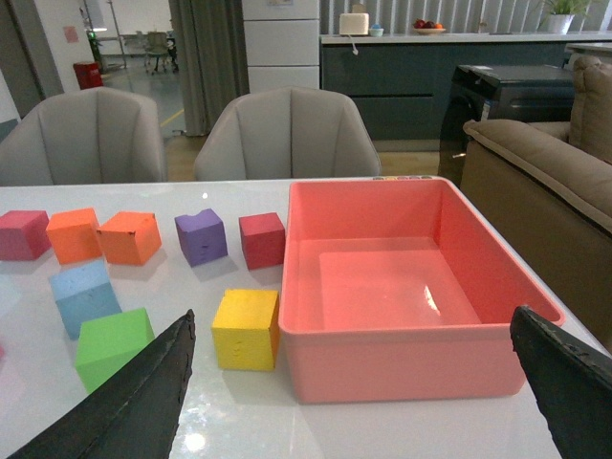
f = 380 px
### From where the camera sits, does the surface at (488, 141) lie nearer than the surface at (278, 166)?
no

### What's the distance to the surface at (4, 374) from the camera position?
The depth of the surface at (4, 374) is 41.1 cm.

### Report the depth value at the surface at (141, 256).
The distance from the camera to the surface at (141, 256) is 57.9 cm.

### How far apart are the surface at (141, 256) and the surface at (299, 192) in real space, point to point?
Straight-line distance, the surface at (141, 256) to the surface at (299, 192): 26.2 cm.

